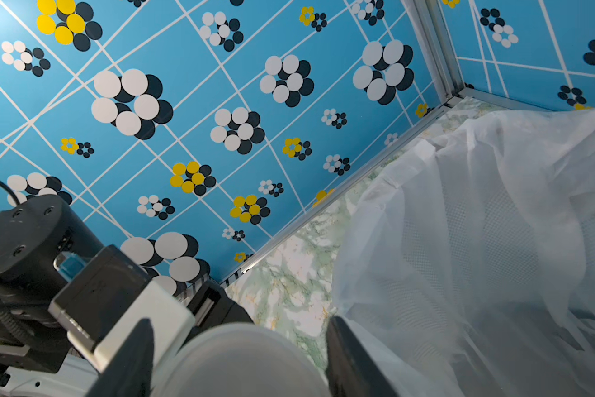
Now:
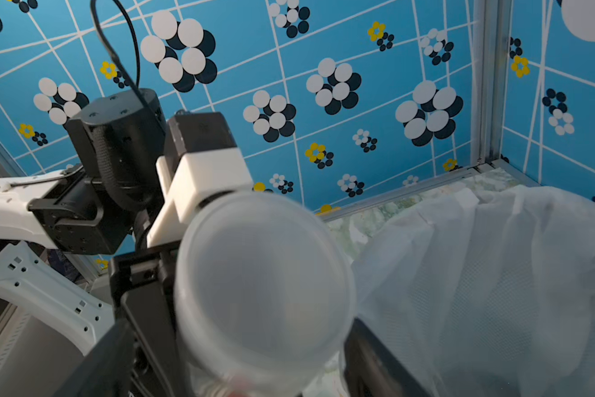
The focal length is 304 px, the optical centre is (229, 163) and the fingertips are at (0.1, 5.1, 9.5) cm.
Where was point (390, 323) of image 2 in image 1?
[400, 293]
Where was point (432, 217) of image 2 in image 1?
[398, 179]
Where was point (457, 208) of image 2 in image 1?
[418, 162]
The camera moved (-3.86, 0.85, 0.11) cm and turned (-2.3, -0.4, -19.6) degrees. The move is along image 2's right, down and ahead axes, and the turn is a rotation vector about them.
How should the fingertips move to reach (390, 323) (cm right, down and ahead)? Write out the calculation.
Match in image 1: (400, 293)
Lens distortion: small
With the camera's turn undone = (400, 293) rotated by (2.3, 0.4, 19.6) degrees = (349, 328)
Shift in x = 349 - 390 = -41 px
Pixels from centre = 349 - 229 = 120 px
Depth = (focal length · move right - pixels from centre · move ahead) / shift = (304 · (-3.86) - 120 · 0.11) / (-41) = (-1173.44 - 13.2) / (-41) = -1186.64 / (-41) = 28.9 cm
Right of the camera ≈ 15.3 cm
Down from the camera ≈ 14.2 cm
From the fingertips = (right, down, depth) - fingertips = (15.3, 14.2, 28.9) - (0.1, 5.1, 9.5) = (15.2, 9.1, 19.4) cm
Is that point where the fingertips would close? no
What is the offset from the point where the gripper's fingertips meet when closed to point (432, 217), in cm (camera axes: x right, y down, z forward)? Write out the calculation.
Match in image 1: (398, 179)
Lens distortion: small
With the camera's turn undone = (398, 179) rotated by (2.3, 0.4, 19.6) degrees = (387, 223)
Shift in x = 387 - 432 = -45 px
Pixels from centre = 387 - 229 = 158 px
Depth = (focal length · move right - pixels from centre · move ahead) / shift = (304 · (-3.86) - 158 · 0.11) / (-45) = (-1173.44 - 17.38) / (-45) = -1190.82 / (-45) = 26.5 cm
Right of the camera ≈ 17.7 cm
Down from the camera ≈ 4.4 cm
From the fingertips = (right, down, depth) - fingertips = (17.7, 4.4, 26.5) - (0.1, 5.1, 9.5) = (17.6, -0.7, 17.0) cm
Is that point where the fingertips would close? no
